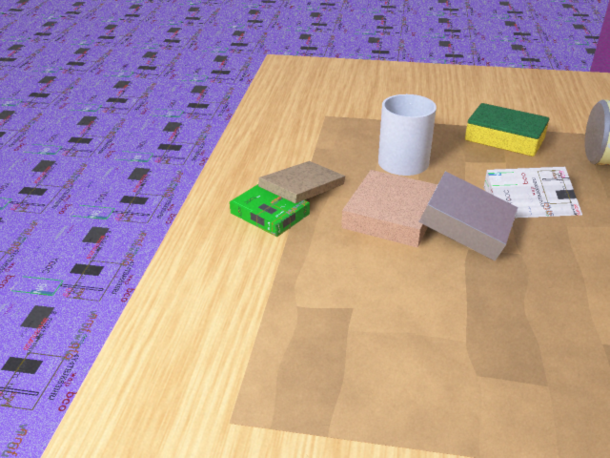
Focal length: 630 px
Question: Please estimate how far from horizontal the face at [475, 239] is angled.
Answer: around 90°

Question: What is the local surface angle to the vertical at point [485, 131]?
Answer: around 1°

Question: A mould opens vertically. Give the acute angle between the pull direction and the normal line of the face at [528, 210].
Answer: around 21°

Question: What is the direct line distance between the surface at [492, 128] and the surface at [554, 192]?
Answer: around 14.6 cm

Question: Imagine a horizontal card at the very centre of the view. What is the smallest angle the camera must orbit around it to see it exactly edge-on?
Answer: around 37°

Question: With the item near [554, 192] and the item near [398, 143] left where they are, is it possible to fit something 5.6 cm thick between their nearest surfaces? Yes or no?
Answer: yes

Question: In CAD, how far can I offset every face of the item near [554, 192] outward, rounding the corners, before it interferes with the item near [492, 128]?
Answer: around 7.0 cm

